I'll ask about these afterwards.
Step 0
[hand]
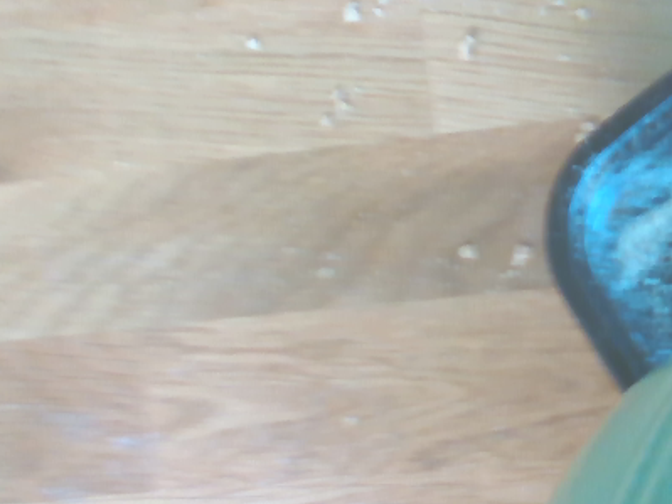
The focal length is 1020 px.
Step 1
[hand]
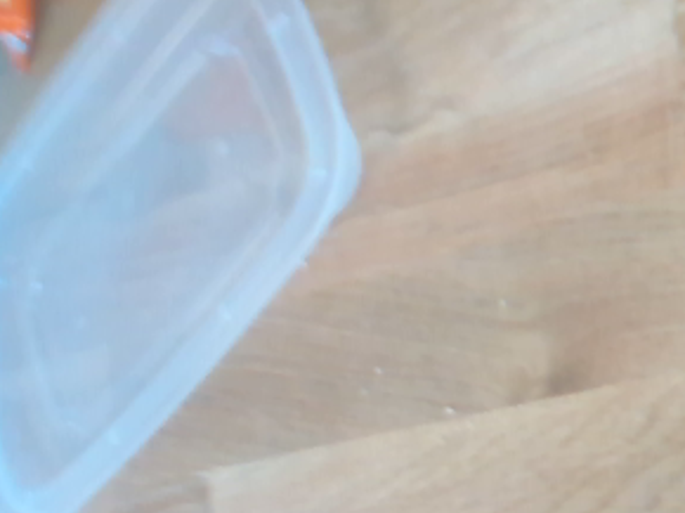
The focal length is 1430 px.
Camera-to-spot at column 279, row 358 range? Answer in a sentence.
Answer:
The camera sees the spot at column 279, row 358 at a depth of 45.8 centimeters.
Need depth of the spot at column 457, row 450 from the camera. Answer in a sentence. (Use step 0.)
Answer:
The estimated depth of the spot at column 457, row 450 from the camera is 29.4 centimeters.
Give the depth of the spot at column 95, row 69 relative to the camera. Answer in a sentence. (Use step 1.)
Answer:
From the look of it, the spot at column 95, row 69 is 55.6 centimeters from the camera.
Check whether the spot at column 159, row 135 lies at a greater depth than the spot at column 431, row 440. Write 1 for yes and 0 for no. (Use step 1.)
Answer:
1
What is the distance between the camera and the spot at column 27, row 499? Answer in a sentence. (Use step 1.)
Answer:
The spot at column 27, row 499 is at a depth of 54.7 centimeters.
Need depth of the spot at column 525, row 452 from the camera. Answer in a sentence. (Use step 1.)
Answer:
Along the camera's viewing axis, the spot at column 525, row 452 is 38.1 centimeters out.
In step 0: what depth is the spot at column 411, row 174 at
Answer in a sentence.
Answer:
The image puts the spot at column 411, row 174 at a depth of 30.6 centimeters.
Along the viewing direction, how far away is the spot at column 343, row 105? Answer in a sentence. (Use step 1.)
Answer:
The camera sees the spot at column 343, row 105 at a depth of 45.5 centimeters.
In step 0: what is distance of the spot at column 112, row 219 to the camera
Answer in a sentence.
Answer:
From the look of it, the spot at column 112, row 219 is 31.1 centimeters from the camera.
